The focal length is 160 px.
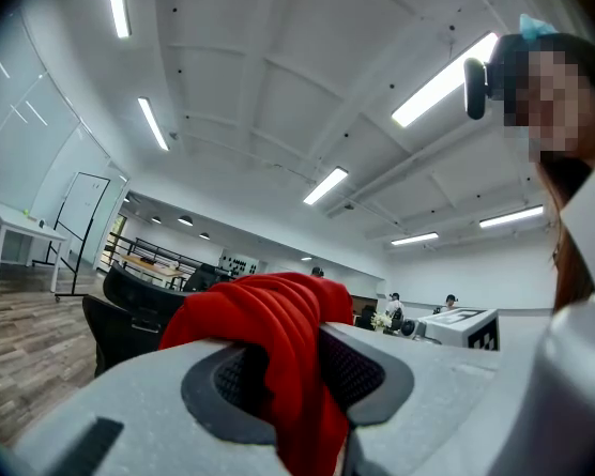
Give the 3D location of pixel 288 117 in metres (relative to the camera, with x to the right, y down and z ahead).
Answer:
(-0.164, -2.260, 2.632)

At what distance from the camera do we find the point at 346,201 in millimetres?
4242

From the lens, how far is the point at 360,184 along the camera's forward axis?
12.071 feet

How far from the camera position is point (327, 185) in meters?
2.67

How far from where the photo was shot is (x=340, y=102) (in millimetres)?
2124

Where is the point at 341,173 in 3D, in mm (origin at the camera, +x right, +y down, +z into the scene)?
(664, -968, 2302)

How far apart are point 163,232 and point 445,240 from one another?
39.085 ft

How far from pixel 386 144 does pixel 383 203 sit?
1682 mm

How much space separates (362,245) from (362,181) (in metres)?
2.56

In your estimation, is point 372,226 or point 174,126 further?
point 372,226

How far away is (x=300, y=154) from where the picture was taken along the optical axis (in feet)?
11.06

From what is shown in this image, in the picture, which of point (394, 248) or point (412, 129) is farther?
point (394, 248)

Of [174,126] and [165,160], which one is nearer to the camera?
[174,126]

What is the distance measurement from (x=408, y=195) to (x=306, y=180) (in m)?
2.40

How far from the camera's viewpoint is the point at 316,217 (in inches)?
195.68

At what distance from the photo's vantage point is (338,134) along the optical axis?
2568mm

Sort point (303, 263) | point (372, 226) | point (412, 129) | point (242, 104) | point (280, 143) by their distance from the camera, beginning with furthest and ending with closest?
1. point (303, 263)
2. point (372, 226)
3. point (280, 143)
4. point (242, 104)
5. point (412, 129)

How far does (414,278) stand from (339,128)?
509.0 centimetres

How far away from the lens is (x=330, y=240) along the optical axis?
5017mm

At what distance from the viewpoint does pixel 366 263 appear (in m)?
5.36

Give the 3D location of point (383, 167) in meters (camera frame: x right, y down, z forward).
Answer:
(1.775, -1.476, 2.990)

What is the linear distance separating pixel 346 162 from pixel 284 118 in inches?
60.15

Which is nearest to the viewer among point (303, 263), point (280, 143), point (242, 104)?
point (242, 104)
